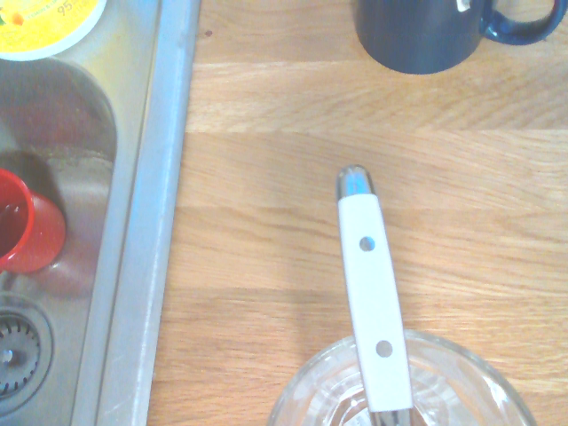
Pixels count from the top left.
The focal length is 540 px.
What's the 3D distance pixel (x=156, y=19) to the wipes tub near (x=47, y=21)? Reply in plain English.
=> About 6.8 centimetres apart.
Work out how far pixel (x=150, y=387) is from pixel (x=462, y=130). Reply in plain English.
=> About 23.1 centimetres, straight-line.
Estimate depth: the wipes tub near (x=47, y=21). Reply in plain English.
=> About 33.7 centimetres.
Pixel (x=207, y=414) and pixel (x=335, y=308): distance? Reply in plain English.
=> About 8.9 centimetres apart.
